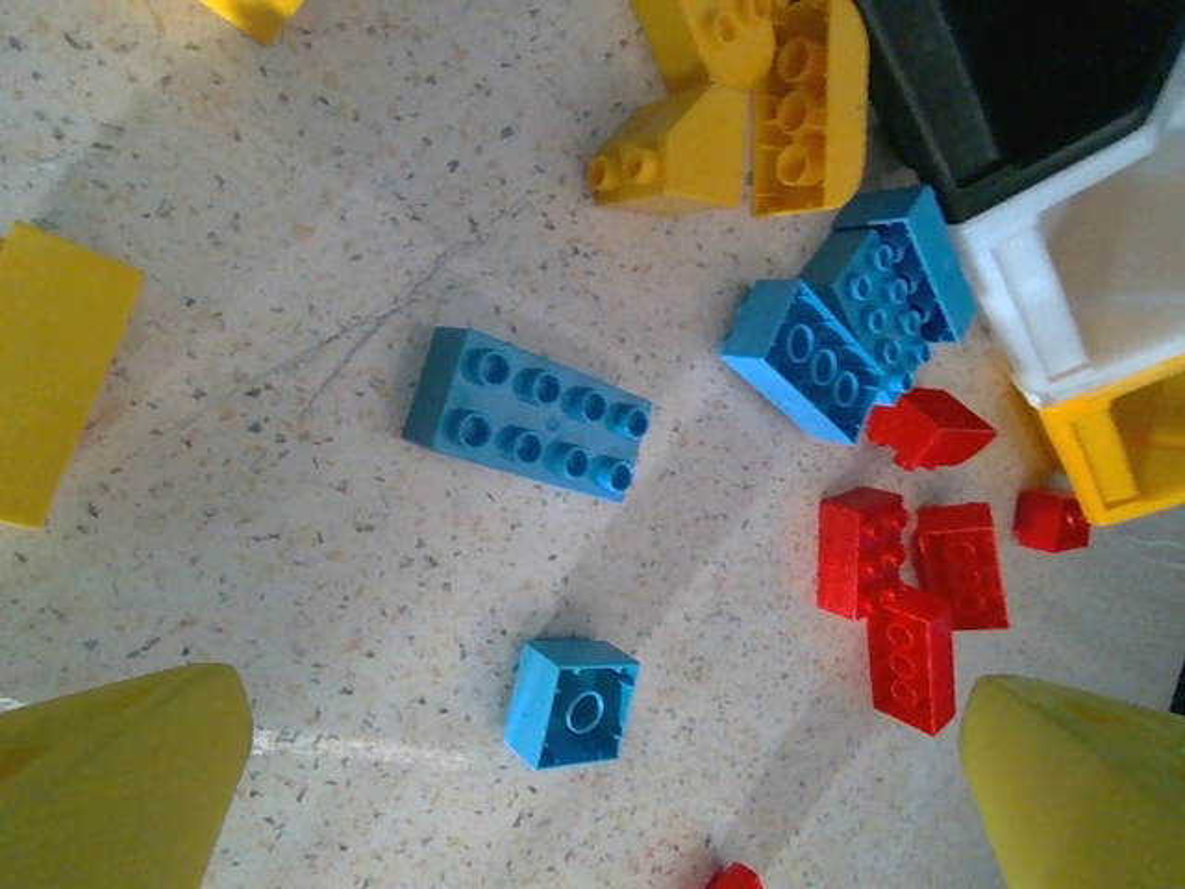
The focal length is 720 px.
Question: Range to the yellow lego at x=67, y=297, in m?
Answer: It's roughly 0.118 meters from the lens.

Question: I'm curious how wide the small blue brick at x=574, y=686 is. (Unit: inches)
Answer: I'd put it at 1.5 inches.

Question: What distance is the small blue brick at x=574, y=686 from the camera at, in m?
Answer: Its depth is about 0.210 meters.

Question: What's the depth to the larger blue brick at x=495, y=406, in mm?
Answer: Close to 184 millimeters.

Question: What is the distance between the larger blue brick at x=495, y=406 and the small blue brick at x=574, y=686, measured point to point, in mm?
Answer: Somewhere around 87 millimeters.

